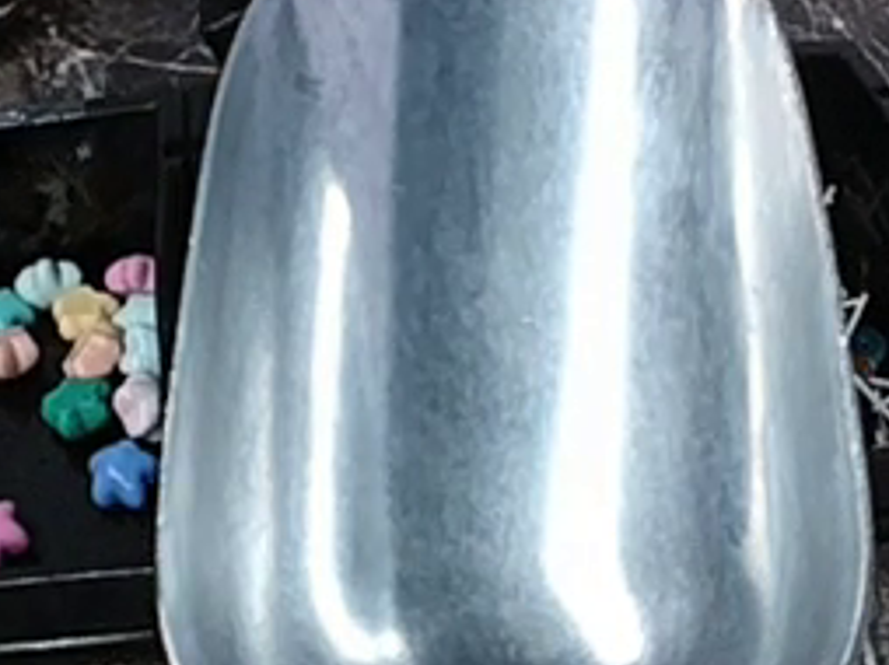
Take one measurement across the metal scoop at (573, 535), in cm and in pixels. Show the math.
Physical size ≈ 5.8 cm
Opposite edges: (162, 557), (865, 520)
Size in pixels = √((865 - 162)² + (557 - 520)²) = 704 px
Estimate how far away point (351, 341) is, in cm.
11.3
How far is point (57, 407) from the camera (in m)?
0.371
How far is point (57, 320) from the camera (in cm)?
39.3
